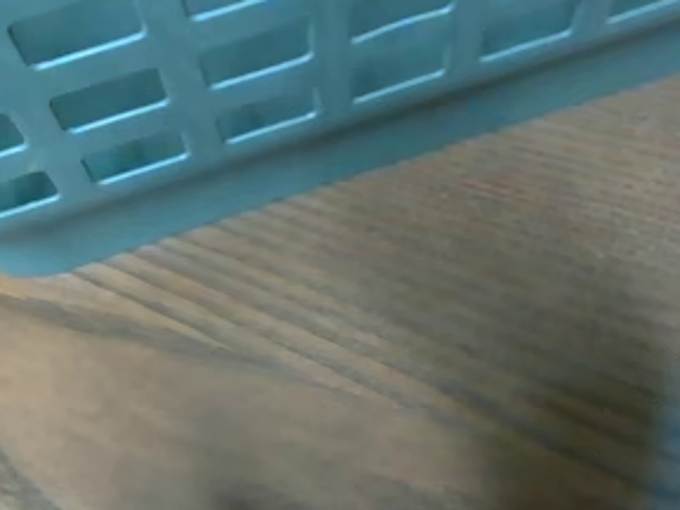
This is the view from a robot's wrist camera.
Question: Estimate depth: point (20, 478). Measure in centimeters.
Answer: 20.2

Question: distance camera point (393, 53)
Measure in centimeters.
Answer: 19.5

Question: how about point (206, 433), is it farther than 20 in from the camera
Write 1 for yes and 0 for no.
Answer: 0

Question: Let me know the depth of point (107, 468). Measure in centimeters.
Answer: 20.2

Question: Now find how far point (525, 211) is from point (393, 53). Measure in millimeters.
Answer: 71

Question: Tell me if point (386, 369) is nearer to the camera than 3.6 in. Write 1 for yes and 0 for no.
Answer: 0

